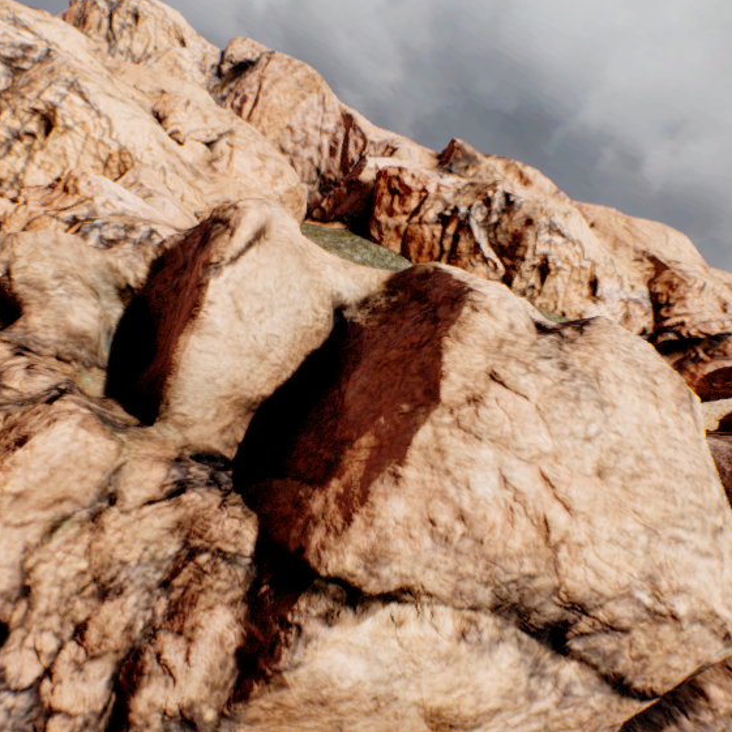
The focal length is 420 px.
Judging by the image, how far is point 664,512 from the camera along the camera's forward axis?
2675mm

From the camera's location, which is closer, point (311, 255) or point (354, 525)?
point (354, 525)

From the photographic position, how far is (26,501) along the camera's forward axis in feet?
9.55

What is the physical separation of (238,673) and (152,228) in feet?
87.3

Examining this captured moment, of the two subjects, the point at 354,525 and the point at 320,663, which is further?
the point at 354,525

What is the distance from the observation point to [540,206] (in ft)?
178

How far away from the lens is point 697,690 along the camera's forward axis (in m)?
2.82

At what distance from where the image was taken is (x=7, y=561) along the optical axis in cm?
284

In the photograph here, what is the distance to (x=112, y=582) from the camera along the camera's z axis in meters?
2.88

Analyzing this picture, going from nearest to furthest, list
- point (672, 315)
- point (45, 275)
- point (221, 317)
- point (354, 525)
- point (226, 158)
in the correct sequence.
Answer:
point (354, 525)
point (221, 317)
point (45, 275)
point (226, 158)
point (672, 315)

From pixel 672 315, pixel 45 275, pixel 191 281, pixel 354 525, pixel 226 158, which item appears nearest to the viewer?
pixel 354 525

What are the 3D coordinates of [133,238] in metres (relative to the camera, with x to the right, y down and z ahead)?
(-13.26, -7.35, 23.99)

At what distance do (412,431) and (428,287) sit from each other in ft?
8.02

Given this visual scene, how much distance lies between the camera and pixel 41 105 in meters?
34.7

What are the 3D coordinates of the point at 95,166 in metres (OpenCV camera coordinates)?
(-23.60, -17.52, 36.65)

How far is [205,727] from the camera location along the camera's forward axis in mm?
2400

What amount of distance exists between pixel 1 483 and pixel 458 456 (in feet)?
10.1

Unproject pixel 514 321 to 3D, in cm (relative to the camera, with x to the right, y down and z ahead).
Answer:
(127, -38, 353)

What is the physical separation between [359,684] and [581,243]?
206 feet

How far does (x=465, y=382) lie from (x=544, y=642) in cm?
167

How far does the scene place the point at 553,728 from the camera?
261 centimetres

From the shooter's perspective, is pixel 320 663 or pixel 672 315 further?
pixel 672 315

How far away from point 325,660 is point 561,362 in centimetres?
254
